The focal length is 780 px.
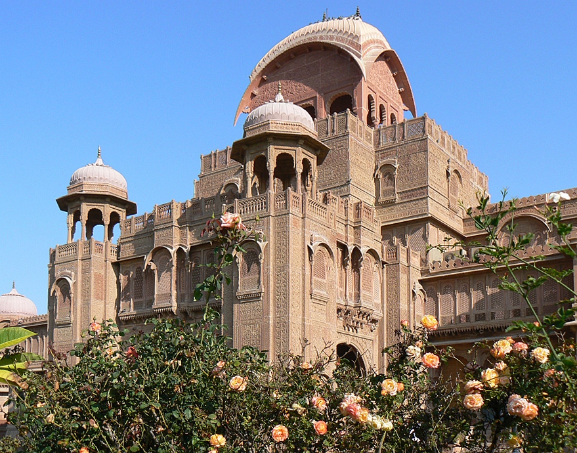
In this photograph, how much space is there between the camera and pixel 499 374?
8.29 meters

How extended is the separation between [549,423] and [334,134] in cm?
1940

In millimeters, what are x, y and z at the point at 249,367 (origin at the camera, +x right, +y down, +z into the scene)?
(-498, 1779, 9828)

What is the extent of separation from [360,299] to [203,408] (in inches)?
543

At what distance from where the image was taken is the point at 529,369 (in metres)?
8.18

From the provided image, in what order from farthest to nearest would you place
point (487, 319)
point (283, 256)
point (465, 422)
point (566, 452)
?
point (487, 319), point (283, 256), point (566, 452), point (465, 422)

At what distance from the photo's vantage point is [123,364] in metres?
9.29

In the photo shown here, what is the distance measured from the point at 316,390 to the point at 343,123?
18.0 meters

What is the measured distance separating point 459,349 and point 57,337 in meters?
13.4

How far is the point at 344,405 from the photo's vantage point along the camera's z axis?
8.16 m

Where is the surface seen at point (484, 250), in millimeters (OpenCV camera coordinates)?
(1943, 237, 7699)

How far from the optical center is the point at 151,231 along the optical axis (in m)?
26.1

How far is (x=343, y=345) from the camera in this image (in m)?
23.0

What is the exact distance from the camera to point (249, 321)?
2050 centimetres

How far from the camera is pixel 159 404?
8.93m

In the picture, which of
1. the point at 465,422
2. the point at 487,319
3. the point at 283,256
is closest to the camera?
the point at 465,422

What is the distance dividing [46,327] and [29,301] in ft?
31.1

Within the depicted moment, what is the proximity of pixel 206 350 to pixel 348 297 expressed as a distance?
13246 mm

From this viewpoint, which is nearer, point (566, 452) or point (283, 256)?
point (566, 452)

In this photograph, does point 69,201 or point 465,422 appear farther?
point 69,201

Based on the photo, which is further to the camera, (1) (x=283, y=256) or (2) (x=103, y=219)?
(2) (x=103, y=219)

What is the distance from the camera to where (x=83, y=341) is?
25.8 metres

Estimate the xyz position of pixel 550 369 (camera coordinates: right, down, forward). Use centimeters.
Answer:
(265, 145, 788)
